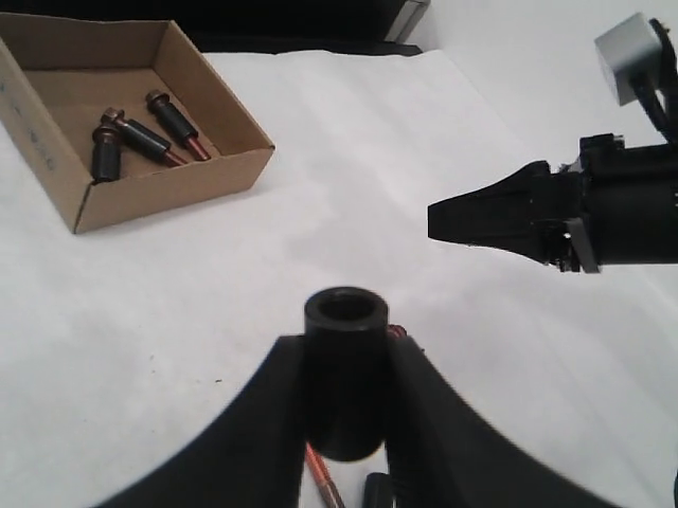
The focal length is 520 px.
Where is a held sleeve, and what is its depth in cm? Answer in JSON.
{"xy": [345, 386], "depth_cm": 10.4}
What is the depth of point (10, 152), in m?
0.344
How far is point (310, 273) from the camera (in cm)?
41.5
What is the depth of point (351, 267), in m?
0.444
